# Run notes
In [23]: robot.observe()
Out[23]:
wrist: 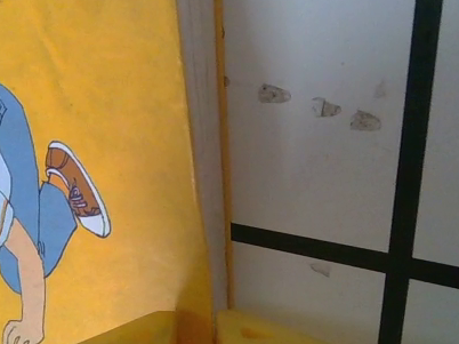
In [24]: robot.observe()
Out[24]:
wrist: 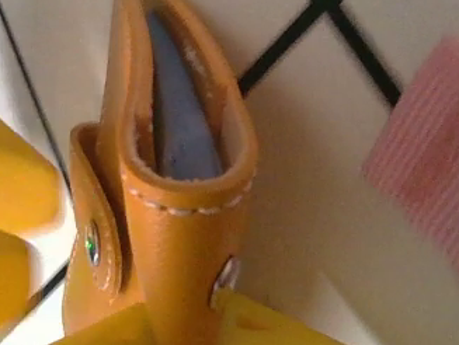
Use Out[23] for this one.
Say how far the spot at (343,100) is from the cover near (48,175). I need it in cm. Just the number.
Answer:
6
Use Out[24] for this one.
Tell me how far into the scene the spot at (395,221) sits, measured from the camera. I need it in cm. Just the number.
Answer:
9
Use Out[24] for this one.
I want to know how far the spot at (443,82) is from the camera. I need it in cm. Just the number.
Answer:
8
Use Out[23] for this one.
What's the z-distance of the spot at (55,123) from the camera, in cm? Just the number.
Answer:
9
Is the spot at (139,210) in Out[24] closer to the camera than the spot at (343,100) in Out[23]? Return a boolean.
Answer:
True
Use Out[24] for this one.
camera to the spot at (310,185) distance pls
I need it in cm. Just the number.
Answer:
10
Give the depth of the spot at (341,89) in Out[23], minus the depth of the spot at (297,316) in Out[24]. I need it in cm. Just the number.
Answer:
-3
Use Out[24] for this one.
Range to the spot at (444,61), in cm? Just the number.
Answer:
8
